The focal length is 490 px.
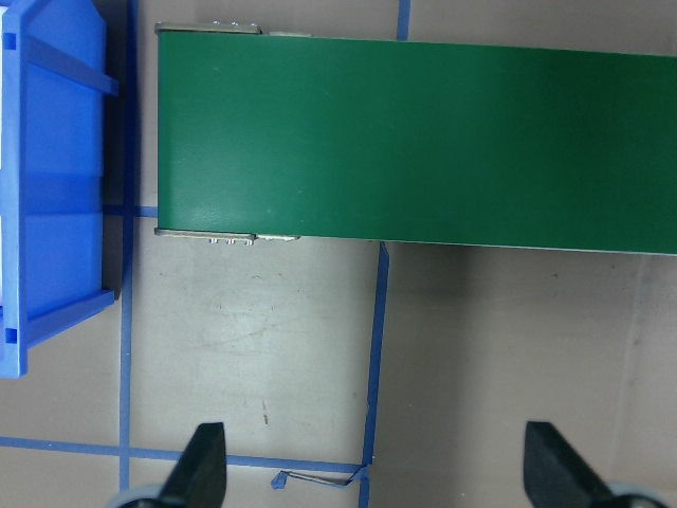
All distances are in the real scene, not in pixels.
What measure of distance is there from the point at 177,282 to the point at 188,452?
0.36 metres

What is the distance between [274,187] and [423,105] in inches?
5.14

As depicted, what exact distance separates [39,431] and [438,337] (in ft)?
1.33

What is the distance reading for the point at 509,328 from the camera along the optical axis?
46.6 centimetres

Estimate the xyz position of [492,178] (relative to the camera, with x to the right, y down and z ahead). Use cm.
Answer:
(11.7, -6.0, 38.0)

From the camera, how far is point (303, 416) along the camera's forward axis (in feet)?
1.57

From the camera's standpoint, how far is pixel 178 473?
11.6 cm

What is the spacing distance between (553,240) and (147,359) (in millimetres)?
382

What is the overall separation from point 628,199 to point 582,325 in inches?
5.43

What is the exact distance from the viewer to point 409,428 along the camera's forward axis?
0.48 meters

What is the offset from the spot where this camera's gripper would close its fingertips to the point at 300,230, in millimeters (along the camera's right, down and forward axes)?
(-44, -78, 225)

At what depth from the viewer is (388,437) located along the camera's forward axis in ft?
1.58

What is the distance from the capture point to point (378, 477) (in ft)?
1.59

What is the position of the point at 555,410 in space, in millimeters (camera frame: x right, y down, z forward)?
(208, 149, 475)

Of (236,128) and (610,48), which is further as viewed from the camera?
(610,48)

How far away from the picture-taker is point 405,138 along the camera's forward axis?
1.238 feet

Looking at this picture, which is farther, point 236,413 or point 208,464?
point 236,413

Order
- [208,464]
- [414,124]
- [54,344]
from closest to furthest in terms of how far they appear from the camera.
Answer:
[208,464] < [414,124] < [54,344]

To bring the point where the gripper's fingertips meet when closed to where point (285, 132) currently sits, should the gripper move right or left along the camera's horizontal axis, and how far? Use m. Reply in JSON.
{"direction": "left", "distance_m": 0.056}

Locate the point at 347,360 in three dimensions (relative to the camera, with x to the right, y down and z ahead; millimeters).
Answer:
(6, 100, 472)

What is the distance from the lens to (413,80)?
0.37 metres

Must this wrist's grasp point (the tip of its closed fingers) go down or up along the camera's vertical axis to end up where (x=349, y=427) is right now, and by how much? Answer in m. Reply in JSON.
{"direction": "down", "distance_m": 0.110}

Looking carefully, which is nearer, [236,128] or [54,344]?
[236,128]

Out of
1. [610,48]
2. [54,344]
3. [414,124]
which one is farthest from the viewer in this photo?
[54,344]

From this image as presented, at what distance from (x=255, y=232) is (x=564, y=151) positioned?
0.25 metres

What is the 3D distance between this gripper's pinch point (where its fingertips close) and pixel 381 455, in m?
0.35

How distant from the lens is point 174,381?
0.48 metres
